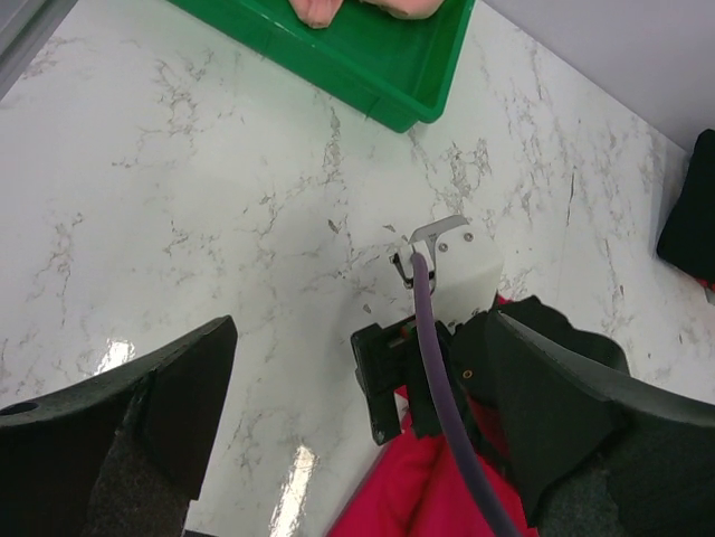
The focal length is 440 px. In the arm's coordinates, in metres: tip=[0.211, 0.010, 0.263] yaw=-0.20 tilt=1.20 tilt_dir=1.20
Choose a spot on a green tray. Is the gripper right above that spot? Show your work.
Green tray: at (383, 64)
Going straight down, the gripper lands at: (242, 369)
Gap right in the image ≈ 0.133 m
Gap up in the image ≈ 0.349 m
Image right, in the arm's axes = (cos(yaw), sin(yaw)) = (cos(-0.20), sin(-0.20)) = (0.980, -0.199)
Image up, in the arm's axes = (-sin(yaw), cos(yaw)) = (0.199, 0.980)
Move = gap right · image right + gap up · image up = 0.133 · (0.980, -0.199) + 0.349 · (0.199, 0.980) = (0.200, 0.316) m
Goal = tip + move = (0.211, 0.010) + (0.200, 0.316) = (0.411, 0.326) m
Distance to move = √(0.200² + 0.316²) = 0.374 m
Lined up (within 0.02 m)? 0.374 ≥ 0.02, so no
